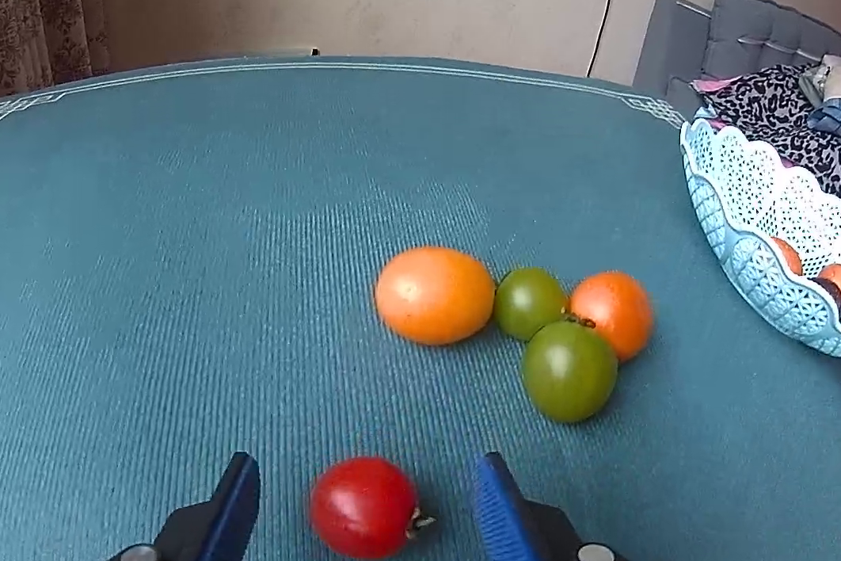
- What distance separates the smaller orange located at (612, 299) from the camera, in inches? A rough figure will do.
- 7 in.
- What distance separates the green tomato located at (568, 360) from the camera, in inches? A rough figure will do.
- 6 in.
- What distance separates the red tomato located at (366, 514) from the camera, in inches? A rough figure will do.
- 5 in.
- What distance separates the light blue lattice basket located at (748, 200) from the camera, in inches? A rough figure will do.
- 11 in.
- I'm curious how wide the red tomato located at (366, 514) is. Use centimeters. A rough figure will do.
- 3 cm.
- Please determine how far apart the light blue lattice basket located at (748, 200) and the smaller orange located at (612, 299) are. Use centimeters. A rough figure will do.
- 25 cm.
